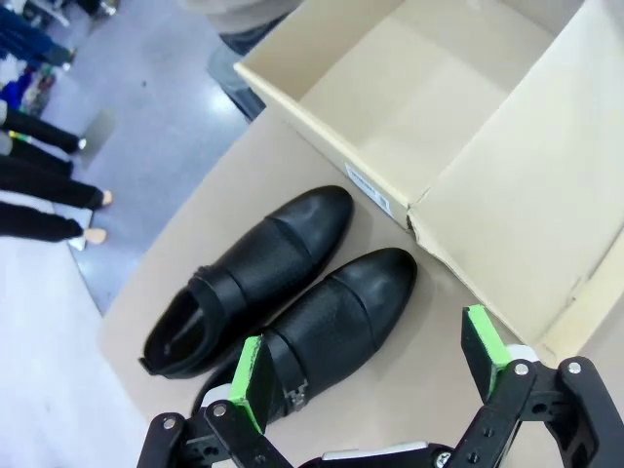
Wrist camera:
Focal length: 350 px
Operator: What's the z-distance of the spot at 484,272 from the camera? Give it in inches. Format: JSON
Robot: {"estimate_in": 10}
Operator: What's the 3D distance the spot at 79,435 to the box at 439,98? Give it in inches. Format: JSON
Robot: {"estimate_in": 97}
Operator: At what distance from the camera does the box at 439,98 appear? Give it in inches. Format: JSON
Robot: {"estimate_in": 14}
Operator: Estimate how far the spot at 528,41 lies from the spot at 289,358 in the physical scene. Give it in inches. Format: JSON
Robot: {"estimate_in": 18}
Operator: Okay, the spot at 68,196 versus the spot at 482,44: which one's closer to the camera? Format: JSON
Robot: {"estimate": "spot at 482,44"}
Operator: Work out whether the spot at 528,41 or the spot at 563,145 is the more distant one. Format: JSON
Robot: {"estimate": "spot at 528,41"}
Operator: Tell me the distance from the viewpoint to the spot at 289,358. Give it in inches. Format: JSON
Robot: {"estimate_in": 11}
